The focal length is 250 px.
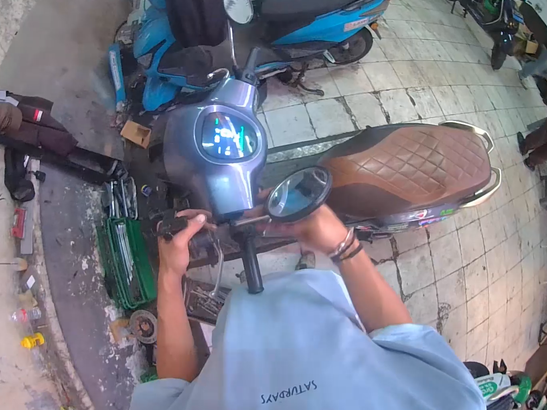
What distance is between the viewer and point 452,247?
1.473 metres

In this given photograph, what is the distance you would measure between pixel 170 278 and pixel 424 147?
876 mm

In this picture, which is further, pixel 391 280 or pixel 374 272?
pixel 391 280

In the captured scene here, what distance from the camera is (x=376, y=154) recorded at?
79.8 centimetres

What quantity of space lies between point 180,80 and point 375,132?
3.517 ft

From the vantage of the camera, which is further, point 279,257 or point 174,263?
point 279,257

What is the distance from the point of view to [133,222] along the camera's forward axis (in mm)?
1357

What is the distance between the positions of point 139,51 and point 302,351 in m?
1.462

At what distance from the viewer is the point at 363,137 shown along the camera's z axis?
88.6 cm

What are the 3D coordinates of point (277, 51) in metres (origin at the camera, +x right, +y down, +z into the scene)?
(0.037, -0.868, 1.198)

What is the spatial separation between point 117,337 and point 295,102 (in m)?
2.065

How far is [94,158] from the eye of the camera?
141.1cm

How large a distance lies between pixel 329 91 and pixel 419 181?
1187mm

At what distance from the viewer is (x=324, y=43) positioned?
119.4 centimetres

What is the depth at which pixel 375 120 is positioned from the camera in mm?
1610

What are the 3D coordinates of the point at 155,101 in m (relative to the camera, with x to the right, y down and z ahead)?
(-0.752, -0.670, 1.365)

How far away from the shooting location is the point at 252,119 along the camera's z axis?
549 mm

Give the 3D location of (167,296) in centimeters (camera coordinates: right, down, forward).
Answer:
(-18.5, 16.3, 38.8)

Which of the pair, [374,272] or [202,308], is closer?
[374,272]

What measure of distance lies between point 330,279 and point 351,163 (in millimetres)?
439

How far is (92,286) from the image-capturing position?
1202mm
